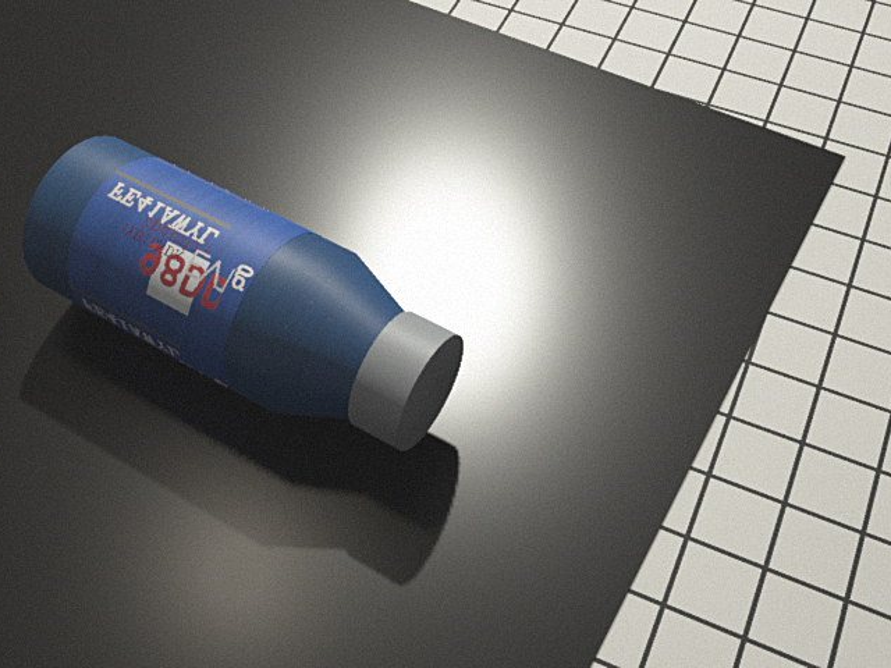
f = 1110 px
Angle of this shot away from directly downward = 37 degrees
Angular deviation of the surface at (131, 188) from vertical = 89 degrees
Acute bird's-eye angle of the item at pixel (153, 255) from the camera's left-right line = 31 degrees
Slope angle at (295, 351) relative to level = 51 degrees
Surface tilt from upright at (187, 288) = 48 degrees
